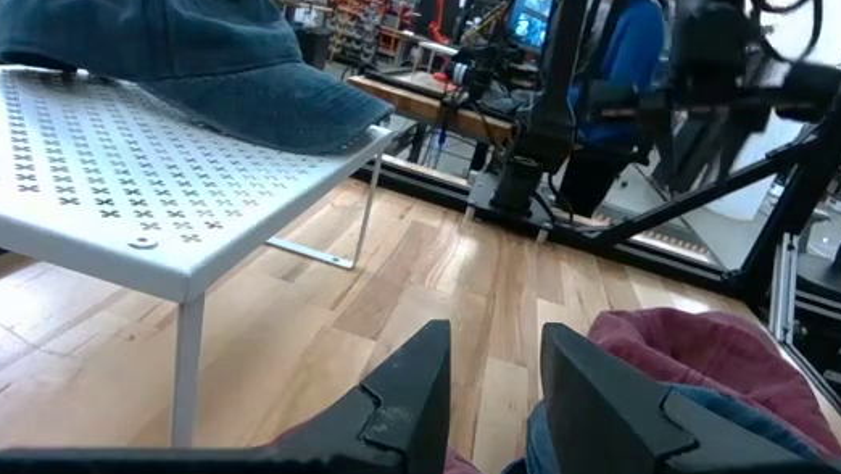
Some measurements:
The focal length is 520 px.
<question>Ignoring left-right and up-down, how far ahead of the fingers along the approach axis is the blue hat, in millimetres? Roughly is fine. Just the number.</question>
<answer>240</answer>
<question>I'm trying to aim at the blue hat — tell me the sideways and up/down shift. Report lengths in millimetres. Roughly is fine.</question>
<answer>174 to the left; 81 up</answer>
